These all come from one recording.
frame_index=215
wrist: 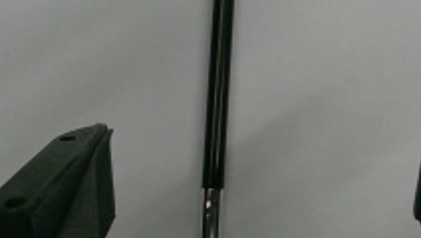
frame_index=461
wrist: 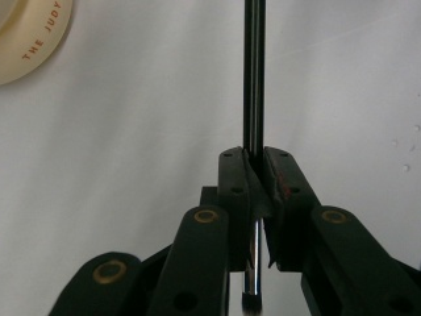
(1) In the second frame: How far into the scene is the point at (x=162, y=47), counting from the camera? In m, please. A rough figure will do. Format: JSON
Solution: {"value_m": 0.16}
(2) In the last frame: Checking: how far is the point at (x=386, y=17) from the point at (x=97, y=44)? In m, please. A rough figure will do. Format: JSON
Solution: {"value_m": 0.16}
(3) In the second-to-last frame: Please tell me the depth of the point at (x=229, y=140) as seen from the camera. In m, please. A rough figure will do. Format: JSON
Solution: {"value_m": 0.15}
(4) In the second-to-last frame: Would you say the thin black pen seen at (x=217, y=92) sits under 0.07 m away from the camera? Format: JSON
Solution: {"value": false}
